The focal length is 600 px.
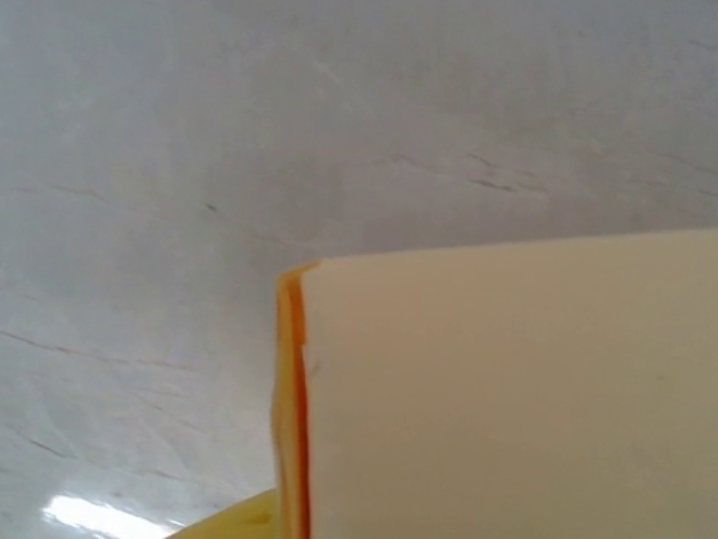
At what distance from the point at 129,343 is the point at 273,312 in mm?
33

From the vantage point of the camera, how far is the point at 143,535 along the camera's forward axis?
0.133m

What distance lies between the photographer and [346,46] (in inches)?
5.04

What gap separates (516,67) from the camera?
5.27 inches

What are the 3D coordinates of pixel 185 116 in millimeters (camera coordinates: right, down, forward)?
(-36, -32, 125)

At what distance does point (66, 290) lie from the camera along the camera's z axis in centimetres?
12.5

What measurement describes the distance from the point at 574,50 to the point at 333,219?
2.54 inches

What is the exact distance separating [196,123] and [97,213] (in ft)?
0.093

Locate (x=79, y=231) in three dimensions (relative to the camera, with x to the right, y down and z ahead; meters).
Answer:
(-0.060, -0.008, 0.124)

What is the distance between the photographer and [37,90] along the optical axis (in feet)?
0.393

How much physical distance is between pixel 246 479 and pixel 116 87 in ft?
0.297

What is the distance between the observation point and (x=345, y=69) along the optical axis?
128mm

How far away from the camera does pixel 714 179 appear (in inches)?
5.64

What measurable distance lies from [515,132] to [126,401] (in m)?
0.105

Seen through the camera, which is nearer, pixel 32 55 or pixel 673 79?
pixel 32 55

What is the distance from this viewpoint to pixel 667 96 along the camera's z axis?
13.9cm

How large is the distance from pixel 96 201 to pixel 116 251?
11 mm

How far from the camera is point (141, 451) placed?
5.14 inches

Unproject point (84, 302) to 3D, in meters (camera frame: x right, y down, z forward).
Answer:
(-0.060, 0.007, 0.125)
